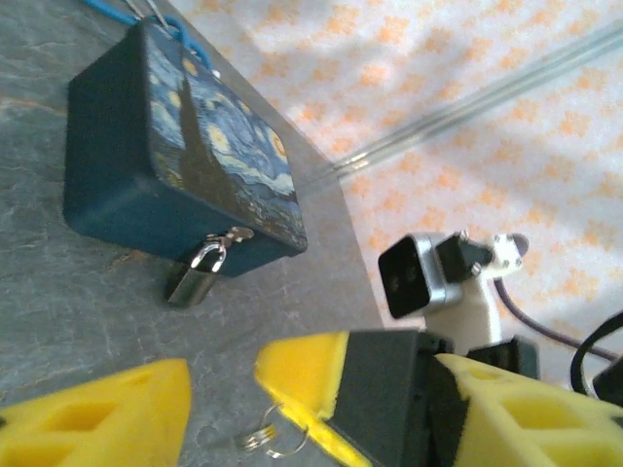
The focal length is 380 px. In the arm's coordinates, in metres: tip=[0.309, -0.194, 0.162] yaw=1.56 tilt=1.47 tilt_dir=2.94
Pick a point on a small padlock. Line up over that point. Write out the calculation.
Small padlock: at (197, 275)
Where the gripper would land: left of the image
Offset right in the image ≈ 0.049 m
Offset up in the image ≈ 0.138 m
Image right, in the arm's axes = (cos(yaw), sin(yaw)) = (cos(1.56), sin(1.56)) = (0.011, 1.000)
Image up, in the arm's axes = (-sin(yaw), cos(yaw)) = (-1.000, 0.011)
Move = offset right * image right + offset up * image up = 0.049 * (0.011, 1.000) + 0.138 * (-1.000, 0.011) = (-0.137, 0.051) m
Goal = tip + move = (0.309, -0.194) + (-0.137, 0.051) = (0.172, -0.143) m
Distance to move = sqrt((-0.137)^2 + 0.051^2) = 0.146 m
Lined up already (within 0.02 m)? 0.146 >= 0.02, so no
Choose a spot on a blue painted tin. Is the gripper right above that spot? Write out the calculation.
Blue painted tin: at (186, 146)
Where the gripper would land: left of the image
Offset right in the image ≈ -0.026 m (measured parallel to the ground, though from here the point appears right of the landing spot)
Offset up in the image ≈ 0.156 m
Image right, in the arm's axes = (cos(yaw), sin(yaw)) = (cos(1.56), sin(1.56)) = (0.011, 1.000)
Image up, in the arm's axes = (-sin(yaw), cos(yaw)) = (-1.000, 0.011)
Move = offset right * image right + offset up * image up = -0.026 * (0.011, 1.000) + 0.156 * (-1.000, 0.011) = (-0.156, -0.024) m
Goal = tip + move = (0.309, -0.194) + (-0.156, -0.024) = (0.153, -0.218) m
Distance to move = sqrt((-0.156)^2 + (-0.024)^2) = 0.158 m
Lined up (within 0.02 m)? 0.158 >= 0.02, so no
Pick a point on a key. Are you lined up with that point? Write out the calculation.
Key: at (258, 439)
Where the gripper would land: left of the image
Offset right in the image ≈ 0.173 m
Offset up in the image ≈ 0.081 m
Image right, in the arm's axes = (cos(yaw), sin(yaw)) = (cos(1.56), sin(1.56)) = (0.011, 1.000)
Image up, in the arm's axes = (-sin(yaw), cos(yaw)) = (-1.000, 0.011)
Move = offset right * image right + offset up * image up = 0.173 * (0.011, 1.000) + 0.081 * (-1.000, 0.011) = (-0.079, 0.174) m
Goal = tip + move = (0.309, -0.194) + (-0.079, 0.174) = (0.230, -0.020) m
Distance to move = sqrt((-0.079)^2 + 0.174^2) = 0.191 m
Lined up (within 0.02 m)? 0.191 >= 0.02, so no
